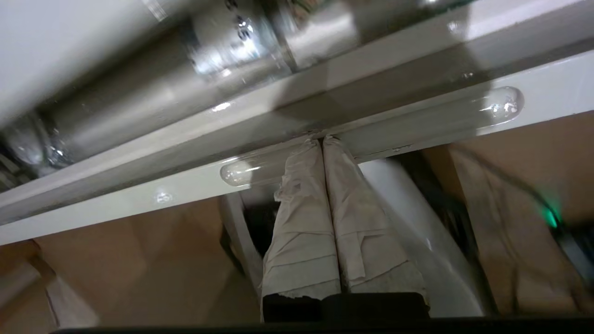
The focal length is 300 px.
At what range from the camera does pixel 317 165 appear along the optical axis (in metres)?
0.11

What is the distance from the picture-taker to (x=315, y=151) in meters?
0.11
